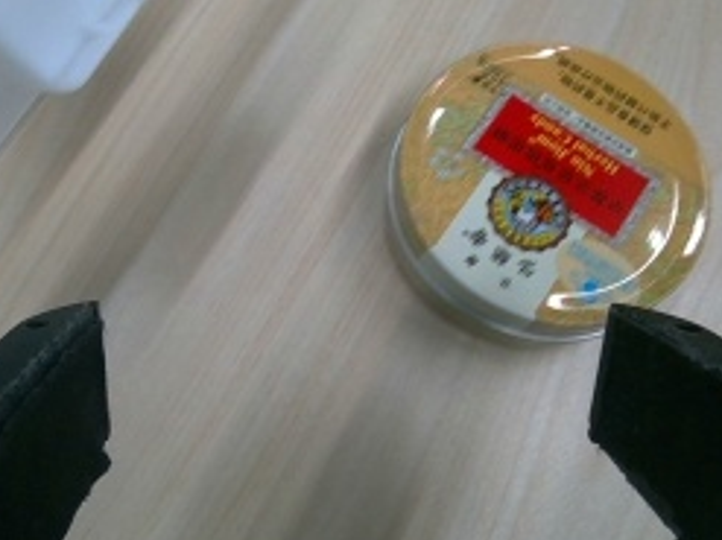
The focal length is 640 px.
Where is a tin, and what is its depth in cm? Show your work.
Pixel: (548, 191)
Edge pixels: (390, 192), (705, 192)
Size in pixels = 705 - 390 = 315 px
True size ≈ 7.0 cm
Distance = focal length · true size / size in pixels = 640 · 7.0 / 315 = 14.2 cm
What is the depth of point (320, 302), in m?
0.155
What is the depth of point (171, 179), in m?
0.161
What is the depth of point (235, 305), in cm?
15.3
